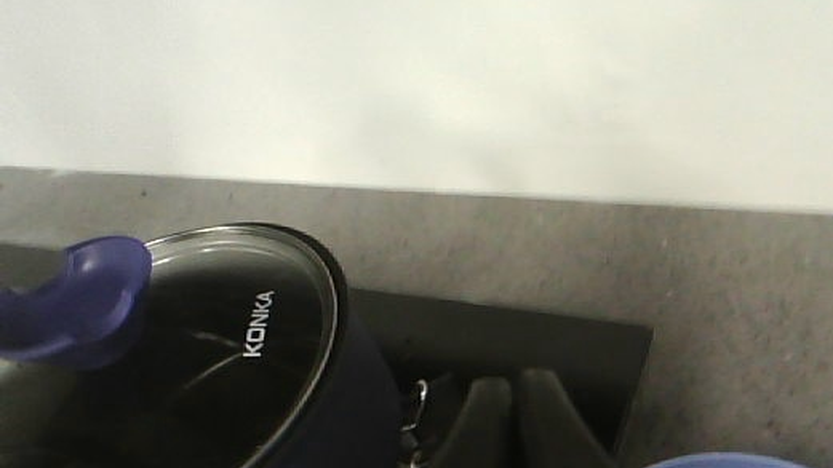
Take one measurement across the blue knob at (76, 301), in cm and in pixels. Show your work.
Real span ≈ 5.0 cm
Opposite edges: (76, 245), (76, 369)
Span in the image = 369 - 245 = 124 px
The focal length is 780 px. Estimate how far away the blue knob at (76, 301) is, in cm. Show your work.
Depth = focal length × real span / span in the image = 780 × 5.0 / 124 = 31.5 cm
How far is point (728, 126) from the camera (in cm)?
48.7
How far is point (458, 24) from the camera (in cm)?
48.5
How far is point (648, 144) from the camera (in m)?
0.513
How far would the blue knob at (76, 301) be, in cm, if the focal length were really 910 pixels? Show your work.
Depth = focal length × real span / span in the image = 910 × 5.0 / 124 = 36.7 cm
